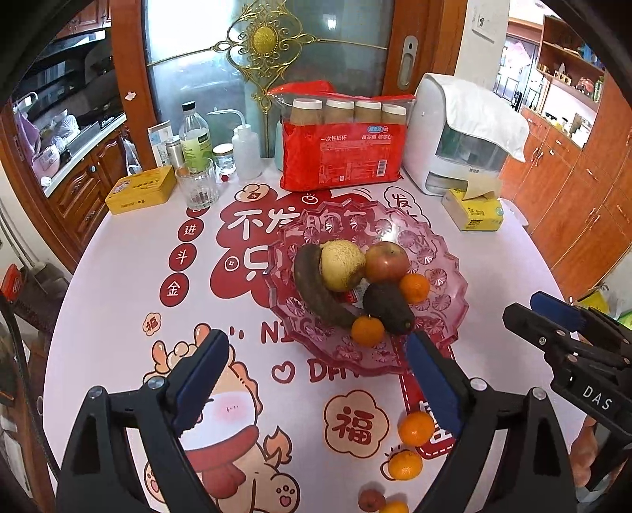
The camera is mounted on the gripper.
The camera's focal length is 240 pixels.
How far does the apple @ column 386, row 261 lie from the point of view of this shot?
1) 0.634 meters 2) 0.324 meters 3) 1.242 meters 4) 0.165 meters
2
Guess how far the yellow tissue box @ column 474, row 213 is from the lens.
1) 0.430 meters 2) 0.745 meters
1
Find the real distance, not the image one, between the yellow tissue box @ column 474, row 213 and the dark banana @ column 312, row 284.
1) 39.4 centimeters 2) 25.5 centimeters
1
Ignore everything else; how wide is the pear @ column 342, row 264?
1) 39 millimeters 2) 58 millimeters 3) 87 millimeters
2
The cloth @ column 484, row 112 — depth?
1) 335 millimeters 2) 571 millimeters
1
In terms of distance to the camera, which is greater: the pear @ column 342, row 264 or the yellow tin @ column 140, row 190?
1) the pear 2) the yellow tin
2
